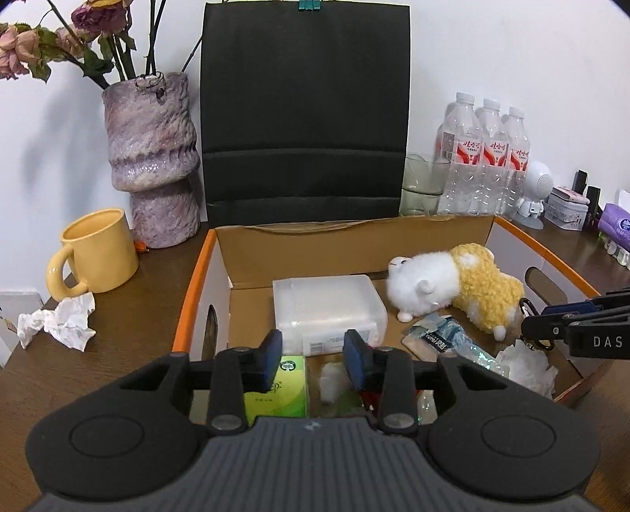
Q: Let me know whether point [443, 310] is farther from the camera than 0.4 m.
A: no
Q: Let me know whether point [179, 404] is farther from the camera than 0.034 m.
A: yes
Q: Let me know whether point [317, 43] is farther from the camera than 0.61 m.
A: no
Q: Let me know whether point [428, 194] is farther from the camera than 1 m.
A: no
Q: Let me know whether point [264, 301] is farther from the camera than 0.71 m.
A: no
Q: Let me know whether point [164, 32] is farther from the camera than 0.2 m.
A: yes
